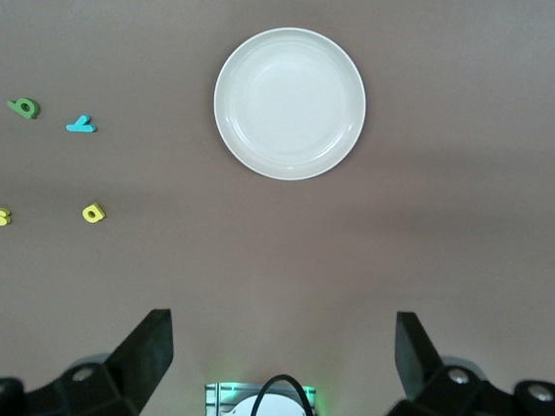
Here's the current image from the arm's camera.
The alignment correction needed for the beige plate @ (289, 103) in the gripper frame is 18 mm left and 125 mm up.
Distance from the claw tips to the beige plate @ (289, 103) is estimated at 390 mm.
